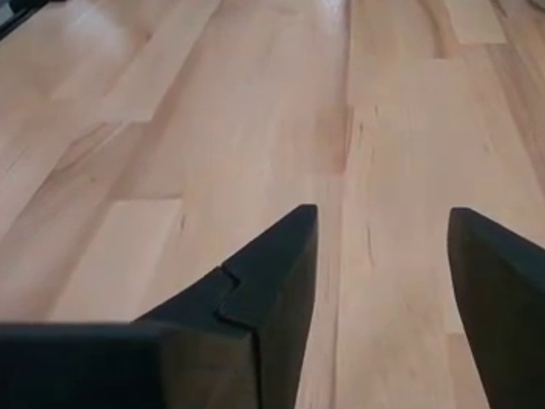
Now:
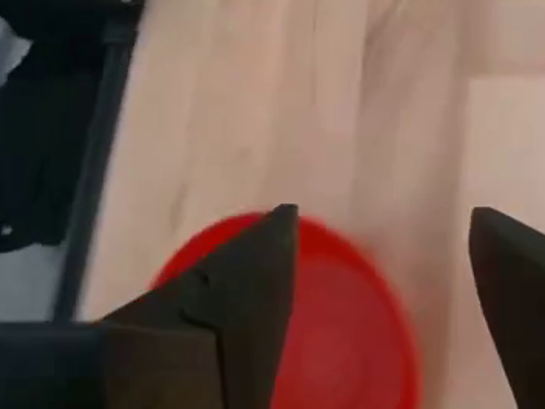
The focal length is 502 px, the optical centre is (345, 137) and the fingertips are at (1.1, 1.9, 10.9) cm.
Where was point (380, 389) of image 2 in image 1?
out of view
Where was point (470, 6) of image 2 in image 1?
[134, 161]
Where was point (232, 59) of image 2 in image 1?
out of view
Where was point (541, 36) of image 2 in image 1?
[175, 178]
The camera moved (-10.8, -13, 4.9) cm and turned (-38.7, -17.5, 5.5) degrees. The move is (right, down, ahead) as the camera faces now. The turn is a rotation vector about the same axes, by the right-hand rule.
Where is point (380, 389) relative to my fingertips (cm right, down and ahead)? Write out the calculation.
In image 1: out of view, so can't triangulate
Depth: about 20.7 cm
Right of the camera = (x - centre x) * depth / focal length = (380 - 345) * 20.7 / 502 = 1.4 cm
Down from the camera = (y - centre y) * depth / focal length = (389 - 137) * 20.7 / 502 = 10.4 cm
From the fingertips = (right, down, depth) - fingertips = (1.4, 10.4, 20.7) - (1.1, 1.9, 10.9) = (0.3, 8.5, 9.8) cm
Between the fingers? no
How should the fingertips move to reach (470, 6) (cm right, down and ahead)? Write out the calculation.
In image 1: (134, 161)
Lens distortion: small
With the camera's turn undone = (134, 161) rotated by (38.7, 17.5, -5.5) degrees = (264, -197)
Disparity in x = 264 - 470 = -206 px
Pixels from centre = 264 - 345 = -81 px
Depth = (focal length * move right - pixels from centre * move ahead) / disparity = (502 * (-10.8) - (-81) * 4.9) / (-206) = (-5421.6 - (-396.9)) / (-206) = -5024.7 / (-206) = 24.4 cm
Right of the camera = (x - centre x) * depth / focal length = (470 - 345) * 24.4 / 502 = 6.1 cm
Down from the camera = (y - centre y) * depth / focal length = (6 - 137) * 24.4 / 502 = -6.4 cm
From the fingertips = (right, down, depth) - fingertips = (6.1, -6.4, 24.4) - (1.1, 1.9, 10.9) = (5.0, -8.3, 13.5) cm
Between the fingers? no
